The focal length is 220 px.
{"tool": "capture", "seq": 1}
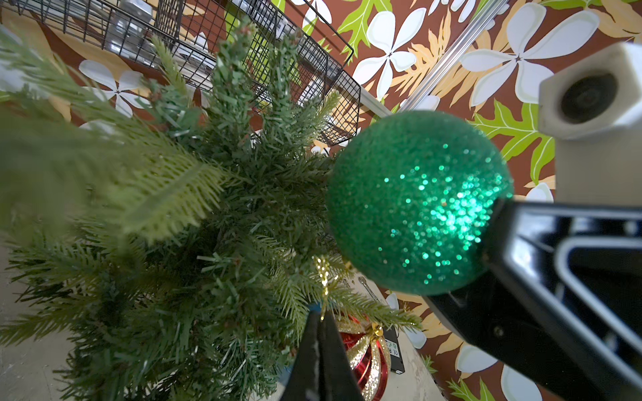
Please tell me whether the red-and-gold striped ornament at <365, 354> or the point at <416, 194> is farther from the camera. red-and-gold striped ornament at <365, 354>
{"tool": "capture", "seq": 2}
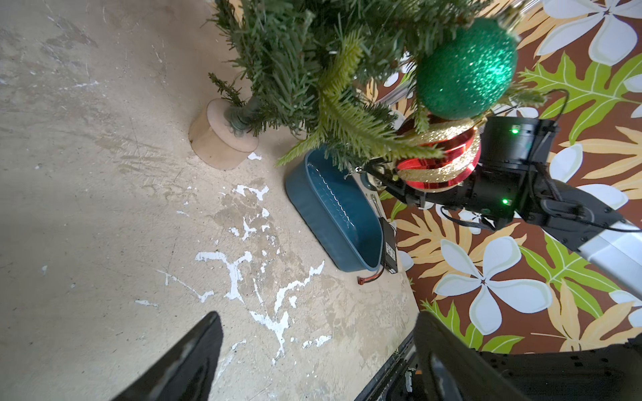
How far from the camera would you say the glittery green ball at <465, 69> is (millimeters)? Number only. 138
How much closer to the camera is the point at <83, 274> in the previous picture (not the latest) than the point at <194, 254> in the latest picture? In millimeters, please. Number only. 104
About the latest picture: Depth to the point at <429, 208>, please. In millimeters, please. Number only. 767
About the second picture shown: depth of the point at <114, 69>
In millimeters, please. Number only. 253
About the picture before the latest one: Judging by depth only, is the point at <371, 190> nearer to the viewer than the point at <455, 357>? yes
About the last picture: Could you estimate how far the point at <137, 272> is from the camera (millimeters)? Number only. 200
